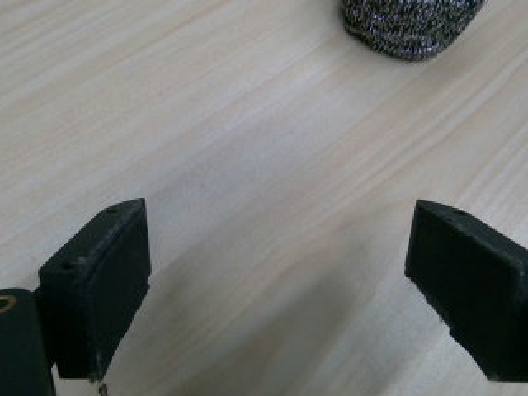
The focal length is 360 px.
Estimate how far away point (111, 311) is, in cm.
7.3
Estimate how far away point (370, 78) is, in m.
0.15
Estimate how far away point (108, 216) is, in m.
0.09
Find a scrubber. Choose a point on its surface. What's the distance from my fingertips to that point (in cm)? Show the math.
Where the fingertips would meet: at (278, 221), depth ≈ 11.4 cm
Scrubber: at (411, 27), depth ≈ 13.8 cm
Ahead = object depth - fingertip depth = 13.8 - 11.4 = 2.4 cm
Right of the fingertips ≈ 5.4 cm
Down from the fingertips ≈ -7.4 cm
Total distance = sqrt(ahead^2 + right^2 + down^2) = sqrt(2.4^2 + 5.4^2 + (-7.4)^2) = 9.5 cm
